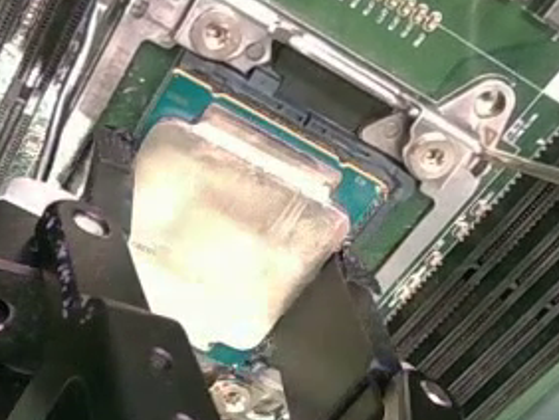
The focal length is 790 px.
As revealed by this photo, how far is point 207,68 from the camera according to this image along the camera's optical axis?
0.140 metres

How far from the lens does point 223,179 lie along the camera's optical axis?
14.1cm

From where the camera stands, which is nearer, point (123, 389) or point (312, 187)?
point (123, 389)

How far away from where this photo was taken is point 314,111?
0.149 metres

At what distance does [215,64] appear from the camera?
0.460 ft

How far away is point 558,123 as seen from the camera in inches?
6.17

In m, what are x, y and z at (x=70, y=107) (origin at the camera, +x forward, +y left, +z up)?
(0.143, 0.039, 0.019)

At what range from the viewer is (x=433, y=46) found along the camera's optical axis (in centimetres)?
14.6

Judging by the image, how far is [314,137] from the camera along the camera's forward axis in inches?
5.84

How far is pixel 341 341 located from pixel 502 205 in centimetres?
4.9

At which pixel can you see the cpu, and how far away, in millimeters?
(224, 232), 147 millimeters

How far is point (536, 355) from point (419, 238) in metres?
0.044

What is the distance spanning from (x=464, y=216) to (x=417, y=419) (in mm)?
61

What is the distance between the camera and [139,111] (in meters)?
0.145

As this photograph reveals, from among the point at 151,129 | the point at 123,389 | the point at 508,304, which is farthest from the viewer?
the point at 508,304

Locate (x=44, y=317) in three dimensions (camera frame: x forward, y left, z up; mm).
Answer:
(101, 31, -14)

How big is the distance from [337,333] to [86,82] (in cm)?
6.4

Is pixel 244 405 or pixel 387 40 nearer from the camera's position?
pixel 387 40
